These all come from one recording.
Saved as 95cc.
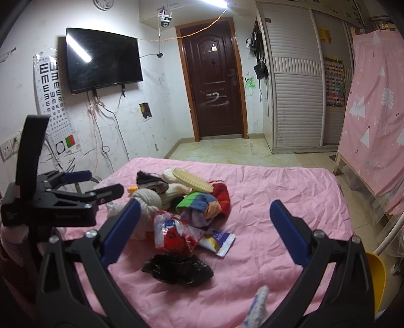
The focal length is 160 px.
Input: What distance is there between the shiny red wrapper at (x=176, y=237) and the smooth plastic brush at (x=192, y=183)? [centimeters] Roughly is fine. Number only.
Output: 12
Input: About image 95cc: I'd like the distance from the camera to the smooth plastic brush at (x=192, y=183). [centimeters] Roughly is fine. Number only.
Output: 25
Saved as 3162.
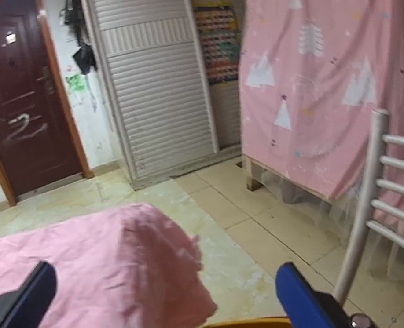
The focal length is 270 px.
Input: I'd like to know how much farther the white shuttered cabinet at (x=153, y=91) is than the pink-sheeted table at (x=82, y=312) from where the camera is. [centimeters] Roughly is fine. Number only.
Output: 169
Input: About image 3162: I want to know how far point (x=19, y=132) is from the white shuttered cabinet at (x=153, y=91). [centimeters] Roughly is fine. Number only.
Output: 132
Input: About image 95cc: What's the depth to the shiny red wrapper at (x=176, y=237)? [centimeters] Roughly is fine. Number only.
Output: 14
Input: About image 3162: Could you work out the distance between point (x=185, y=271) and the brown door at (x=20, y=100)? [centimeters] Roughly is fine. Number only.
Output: 238
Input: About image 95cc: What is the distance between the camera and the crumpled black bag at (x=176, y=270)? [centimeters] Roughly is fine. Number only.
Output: 13
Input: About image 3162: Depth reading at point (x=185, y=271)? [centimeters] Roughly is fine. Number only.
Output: 35
